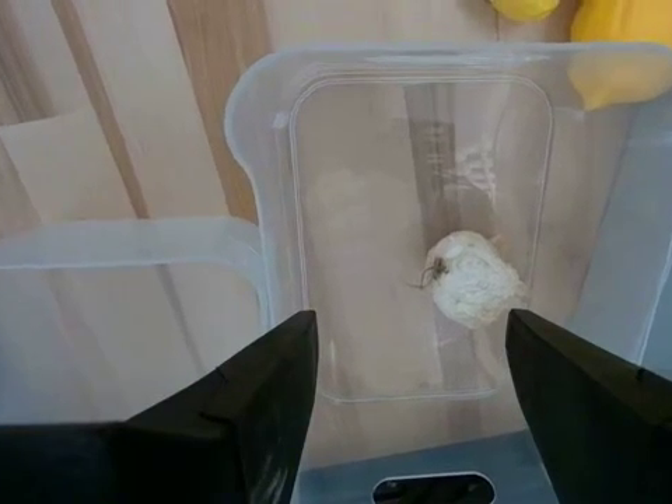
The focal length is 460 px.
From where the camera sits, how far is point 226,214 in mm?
221

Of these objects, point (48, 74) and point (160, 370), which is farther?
point (160, 370)

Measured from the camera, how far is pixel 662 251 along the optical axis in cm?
17.8

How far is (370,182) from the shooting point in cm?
21.4

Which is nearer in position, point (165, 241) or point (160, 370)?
point (165, 241)

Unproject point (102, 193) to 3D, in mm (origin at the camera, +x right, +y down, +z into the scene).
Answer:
(-108, -27, 218)

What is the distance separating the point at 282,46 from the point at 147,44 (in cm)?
5.5

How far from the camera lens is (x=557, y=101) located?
0.198 m

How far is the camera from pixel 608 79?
0.164m

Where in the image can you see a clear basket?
[268,167]

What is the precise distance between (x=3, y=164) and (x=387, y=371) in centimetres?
21.2

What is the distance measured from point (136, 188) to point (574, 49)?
187 millimetres

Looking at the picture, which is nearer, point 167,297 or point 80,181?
point 80,181

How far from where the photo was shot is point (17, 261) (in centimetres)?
19.7

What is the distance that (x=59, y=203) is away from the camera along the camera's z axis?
21.9 cm

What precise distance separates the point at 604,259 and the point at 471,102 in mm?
106

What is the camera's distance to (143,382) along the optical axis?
0.259 m

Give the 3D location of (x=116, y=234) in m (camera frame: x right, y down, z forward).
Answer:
(-0.104, -0.008, 0.224)
